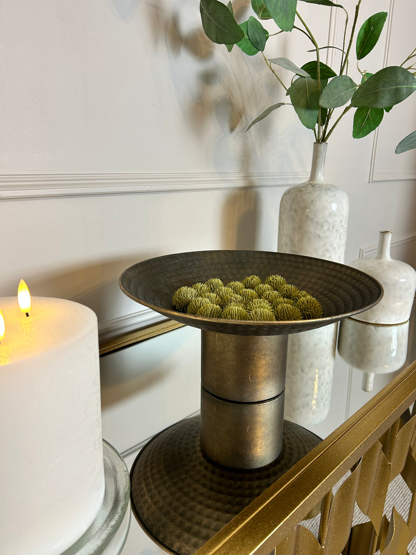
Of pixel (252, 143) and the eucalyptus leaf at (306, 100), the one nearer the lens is the eucalyptus leaf at (306, 100).
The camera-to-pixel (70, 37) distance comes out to 70.4 centimeters.
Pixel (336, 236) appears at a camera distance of 91.0 centimeters.
